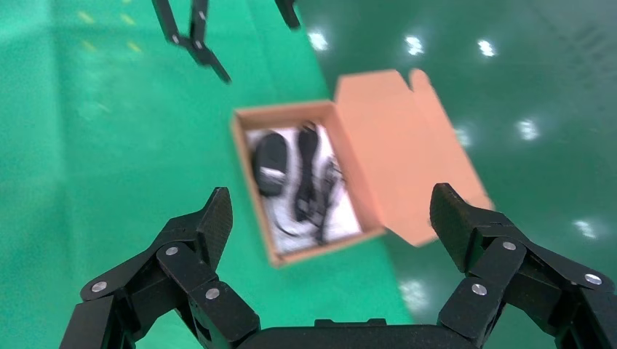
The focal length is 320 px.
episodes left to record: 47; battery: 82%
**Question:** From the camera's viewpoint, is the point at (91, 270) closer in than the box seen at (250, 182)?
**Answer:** yes

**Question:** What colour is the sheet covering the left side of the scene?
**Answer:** The sheet is green.

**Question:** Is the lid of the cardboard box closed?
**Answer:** No, the lid is folded open to the right.

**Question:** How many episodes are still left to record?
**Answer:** There are 47 episodes left to record.

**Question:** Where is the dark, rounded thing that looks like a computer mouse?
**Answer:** In the cardboard box, beside a dark cable

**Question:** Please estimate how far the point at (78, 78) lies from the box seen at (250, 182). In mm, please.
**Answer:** Somewhere around 295 millimetres.

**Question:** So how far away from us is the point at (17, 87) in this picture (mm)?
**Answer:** 429 millimetres.

